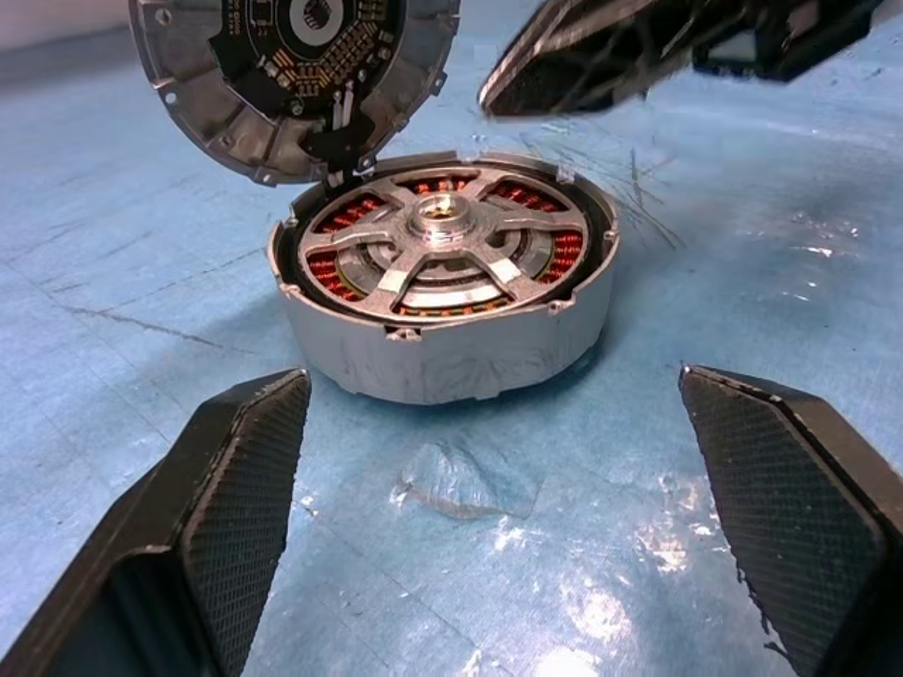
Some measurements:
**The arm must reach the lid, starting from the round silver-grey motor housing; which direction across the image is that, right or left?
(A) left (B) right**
A

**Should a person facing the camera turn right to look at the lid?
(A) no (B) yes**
B

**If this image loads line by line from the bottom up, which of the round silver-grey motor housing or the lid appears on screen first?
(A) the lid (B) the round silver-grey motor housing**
B

